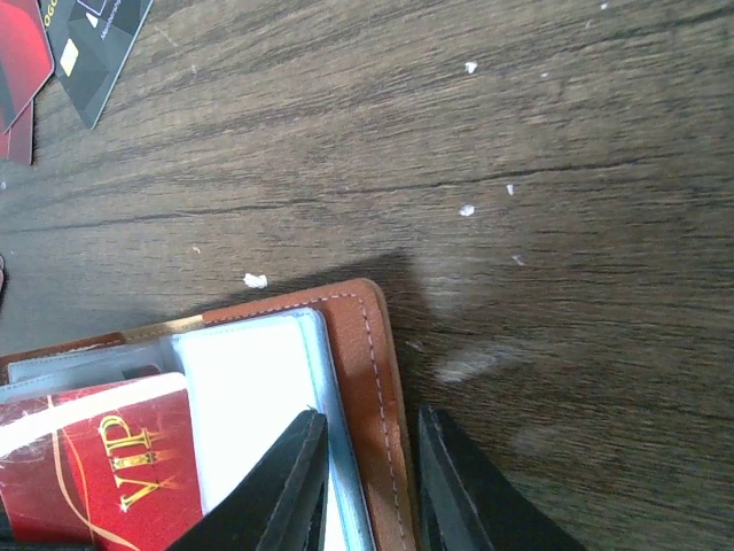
### If paint floods the photo upward from the bottom, does the black card at (93, 33) stay clear of it longer than the red VIP card at (98, 464)?
yes

### If the photo were read like a map with north at the top, which of the black card at (93, 33) or the red VIP card at (98, 464) would be further south?
the red VIP card

### From the camera's view, if the gripper moved a little rightward, would the space between it and the black card at (93, 33) get smaller or larger?
larger

